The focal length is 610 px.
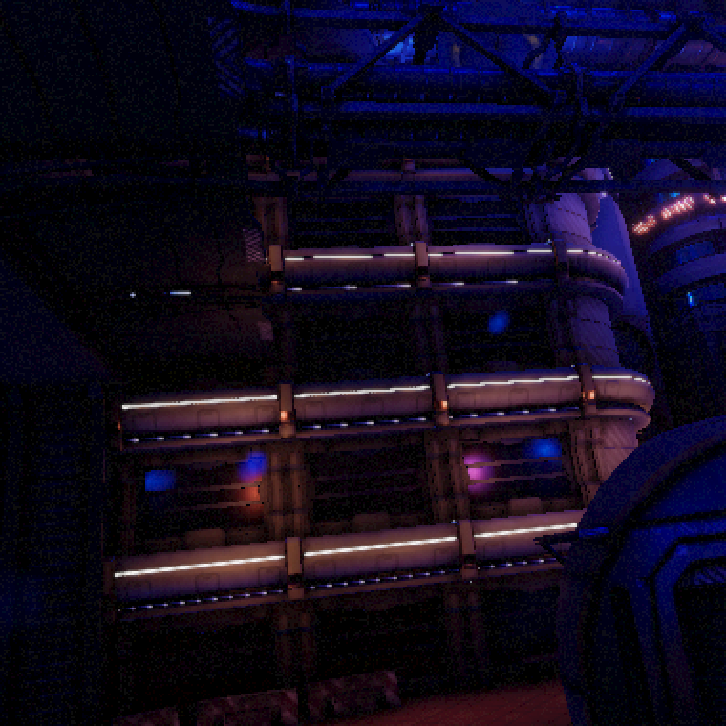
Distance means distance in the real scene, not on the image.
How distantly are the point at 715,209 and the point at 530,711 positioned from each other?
3528 centimetres

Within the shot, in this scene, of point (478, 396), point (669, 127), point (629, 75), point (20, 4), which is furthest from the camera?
point (478, 396)

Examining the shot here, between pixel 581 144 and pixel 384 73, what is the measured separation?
4.43 meters

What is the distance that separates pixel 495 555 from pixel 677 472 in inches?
433

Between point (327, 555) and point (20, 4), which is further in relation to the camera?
point (327, 555)

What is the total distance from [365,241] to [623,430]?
1138cm

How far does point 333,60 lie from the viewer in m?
22.1

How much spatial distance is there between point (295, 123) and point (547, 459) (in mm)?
14289

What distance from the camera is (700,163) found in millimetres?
38951

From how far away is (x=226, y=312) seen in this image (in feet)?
51.2

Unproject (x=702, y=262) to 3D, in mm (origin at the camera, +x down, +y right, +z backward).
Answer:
(-6178, 21185, -37213)

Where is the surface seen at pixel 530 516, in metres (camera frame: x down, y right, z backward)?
(4.77, 5.20, -18.43)

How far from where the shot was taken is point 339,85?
10.0 metres

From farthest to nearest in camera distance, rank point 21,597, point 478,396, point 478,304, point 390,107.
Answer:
point 478,304 → point 478,396 → point 21,597 → point 390,107

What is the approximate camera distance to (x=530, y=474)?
20.0m

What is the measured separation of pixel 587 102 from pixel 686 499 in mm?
7037

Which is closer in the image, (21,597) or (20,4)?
(20,4)

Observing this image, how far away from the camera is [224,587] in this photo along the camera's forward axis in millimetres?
17039

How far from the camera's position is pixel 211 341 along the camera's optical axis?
17.3 metres

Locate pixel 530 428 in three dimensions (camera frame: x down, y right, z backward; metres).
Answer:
(2.27, 5.71, -20.36)

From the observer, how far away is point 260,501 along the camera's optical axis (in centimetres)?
1887

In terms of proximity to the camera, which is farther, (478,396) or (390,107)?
(478,396)

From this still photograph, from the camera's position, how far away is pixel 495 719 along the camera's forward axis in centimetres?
1356
